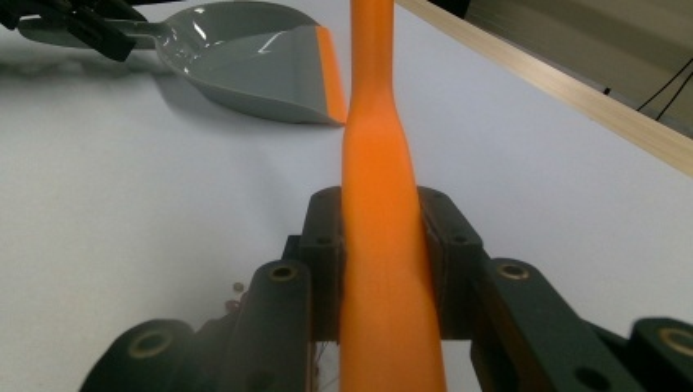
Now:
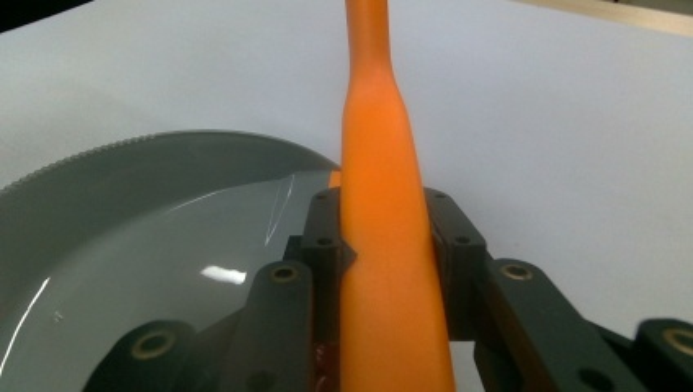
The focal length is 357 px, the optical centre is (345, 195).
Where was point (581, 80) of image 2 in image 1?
[578, 206]
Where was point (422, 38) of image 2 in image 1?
[454, 114]
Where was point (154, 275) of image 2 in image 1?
[126, 231]
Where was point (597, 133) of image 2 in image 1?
[557, 262]
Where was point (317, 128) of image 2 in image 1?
[313, 163]
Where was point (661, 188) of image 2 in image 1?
hidden
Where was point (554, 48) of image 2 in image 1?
[575, 165]
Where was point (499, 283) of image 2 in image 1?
on the gripper
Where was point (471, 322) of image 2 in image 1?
on the gripper
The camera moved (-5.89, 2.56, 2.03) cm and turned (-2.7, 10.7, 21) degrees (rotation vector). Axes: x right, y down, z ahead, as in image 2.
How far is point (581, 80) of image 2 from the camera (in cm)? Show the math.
Same point in image 1: (578, 206)
Lens distortion: small
Without the rotation = (578, 206) rotated by (2.7, -10.7, -21) degrees = (481, 124)
Disparity in x = 481 - 581 = -100 px
Pixels from centre = 481 - 345 = 136 px
Depth = (focal length · move right - pixels from centre · move ahead) / disparity = (357 · (-5.89) - 136 · 2.03) / (-100) = (-2102.73 - 276.08) / (-100) = -2378.81 / (-100) = 23.8 cm
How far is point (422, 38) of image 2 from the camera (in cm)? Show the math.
Same point in image 1: (454, 114)
Lens distortion: small
Without the rotation = (454, 114) rotated by (2.7, -10.7, -21) degrees = (349, 78)
Disparity in x = 349 - 422 = -73 px
Pixels from centre = 349 - 345 = 4 px
Depth = (focal length · move right - pixels from centre · move ahead) / disparity = (357 · (-5.89) - 4 · 2.03) / (-73) = (-2102.73 - 8.12) / (-73) = -2110.85 / (-73) = 28.9 cm
